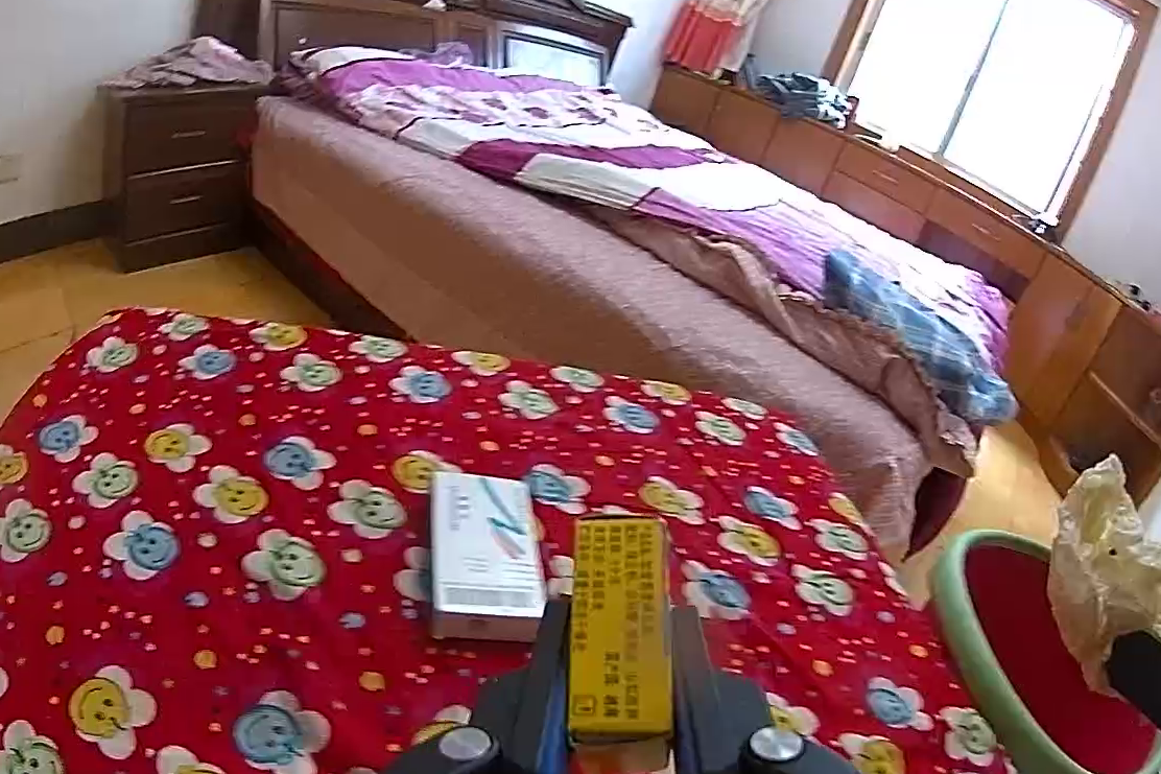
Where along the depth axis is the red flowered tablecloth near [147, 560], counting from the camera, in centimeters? Roughly 22.7 cm.
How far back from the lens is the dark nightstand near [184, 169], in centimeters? 131.1 cm, roughly.
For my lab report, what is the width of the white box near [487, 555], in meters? It measures about 0.052 m.
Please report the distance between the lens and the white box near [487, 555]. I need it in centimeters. Roughly 28.4 cm from the viewpoint.
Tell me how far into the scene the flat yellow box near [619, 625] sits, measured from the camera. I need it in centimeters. 10.3 cm from the camera.
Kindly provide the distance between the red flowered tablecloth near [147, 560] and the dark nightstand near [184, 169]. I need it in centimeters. They're about 169.4 cm apart.
